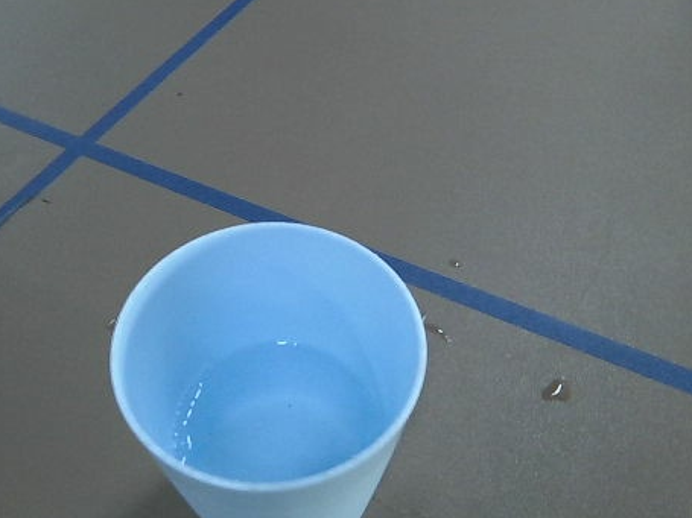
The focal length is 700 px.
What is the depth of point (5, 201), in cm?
33.1
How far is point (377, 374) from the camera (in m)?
0.206
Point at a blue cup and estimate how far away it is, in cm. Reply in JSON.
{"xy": [268, 347], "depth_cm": 23.0}
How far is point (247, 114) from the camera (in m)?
0.358
